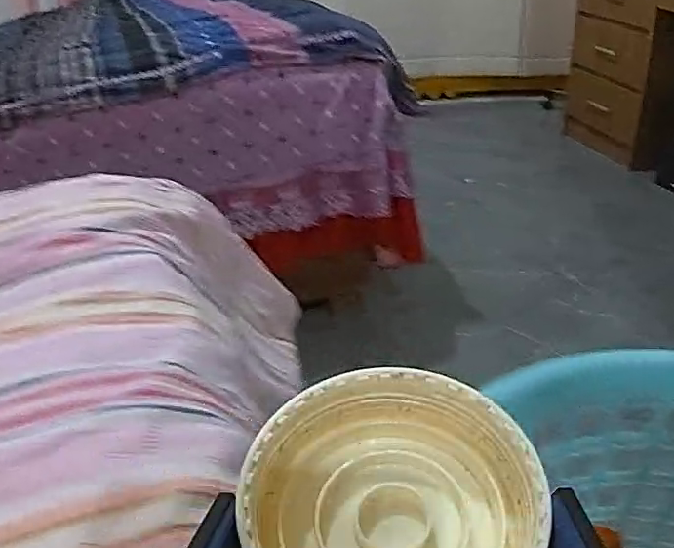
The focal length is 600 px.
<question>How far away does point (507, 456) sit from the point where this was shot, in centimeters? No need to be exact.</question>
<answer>11 cm.</answer>
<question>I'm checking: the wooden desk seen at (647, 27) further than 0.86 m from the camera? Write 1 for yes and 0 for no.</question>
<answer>1</answer>
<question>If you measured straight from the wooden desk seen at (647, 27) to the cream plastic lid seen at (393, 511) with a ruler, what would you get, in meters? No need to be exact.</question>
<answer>1.89 m.</answer>
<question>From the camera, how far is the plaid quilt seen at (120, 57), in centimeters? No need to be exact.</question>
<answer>83 cm.</answer>
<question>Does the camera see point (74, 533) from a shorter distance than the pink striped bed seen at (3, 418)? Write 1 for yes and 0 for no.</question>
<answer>1</answer>
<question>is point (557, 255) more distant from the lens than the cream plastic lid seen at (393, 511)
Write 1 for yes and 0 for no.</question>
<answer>1</answer>
